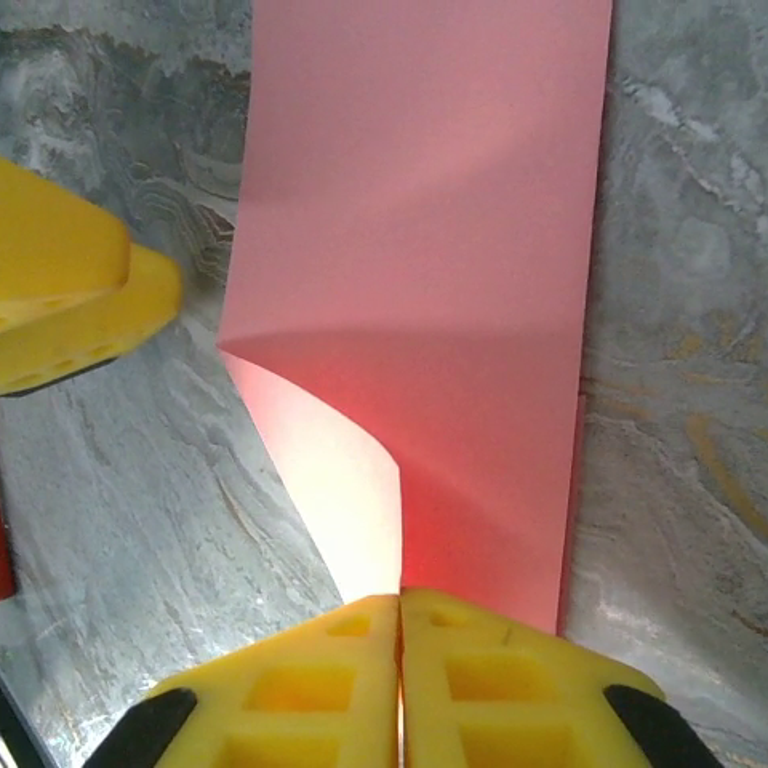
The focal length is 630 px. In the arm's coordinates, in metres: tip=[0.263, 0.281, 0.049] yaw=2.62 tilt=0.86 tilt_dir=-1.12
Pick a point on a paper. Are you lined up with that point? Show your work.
Paper: at (424, 240)
Where the gripper would land if lowered vertically: (519, 572)
Gap right in the image ≈ -0.019 m
Gap up in the image ≈ 0.064 m
Image right, in the arm's axes = (cos(yaw), sin(yaw)) = (cos(2.62), sin(2.62)) = (-0.867, 0.498)
Image up, in the arm's axes = (-sin(yaw), cos(yaw)) = (-0.498, -0.867)
Move = gap right × image right + gap up × image up = -0.019 × (-0.867, 0.498) + 0.064 × (-0.498, -0.867) = (-0.015, -0.065) m
Goal = tip + move = (0.263, 0.281) + (-0.015, -0.065) = (0.248, 0.216) m
Distance to move = √((-0.015)² + (-0.065)²) = 0.067 m
Lined up (within 0.02 m)? 0.067 ≥ 0.02, so no
